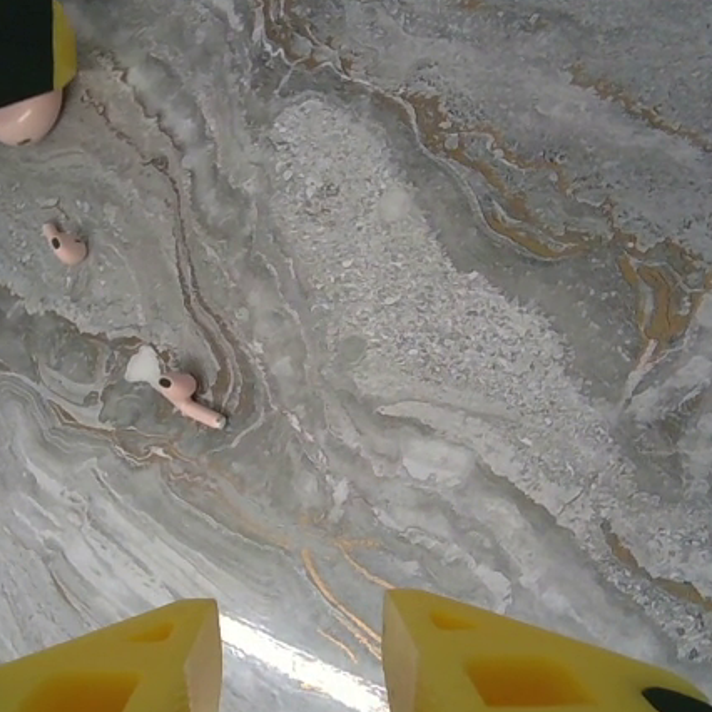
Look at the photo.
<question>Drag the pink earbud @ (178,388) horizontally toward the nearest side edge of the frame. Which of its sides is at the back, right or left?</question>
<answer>Right.</answer>
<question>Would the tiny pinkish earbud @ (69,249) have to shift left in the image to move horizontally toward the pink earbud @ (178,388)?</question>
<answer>No.</answer>
